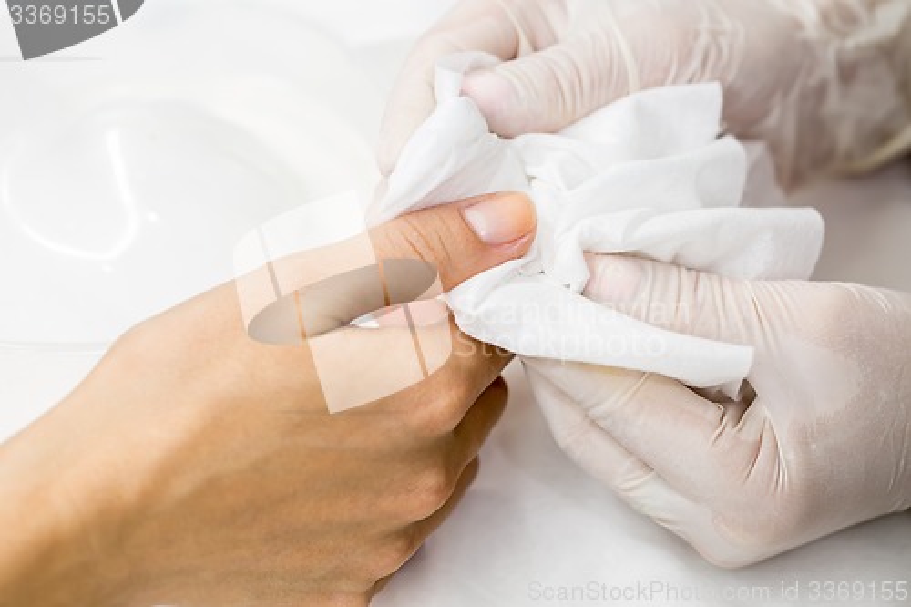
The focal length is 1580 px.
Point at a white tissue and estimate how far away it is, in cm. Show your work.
Pixel: (605, 210)
Edge pixels: (394, 174), (813, 265)
Span in pixels = sqrt((813 - 394)**2 + (265 - 174)**2) = 429 px
Real span ~ 12.5 cm
Depth = focal length * real span / span in pixels = 1580 * 12.5 / 429 = 46.0 cm
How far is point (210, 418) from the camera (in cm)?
42.5
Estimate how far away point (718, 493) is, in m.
0.460
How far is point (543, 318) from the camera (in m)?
0.443
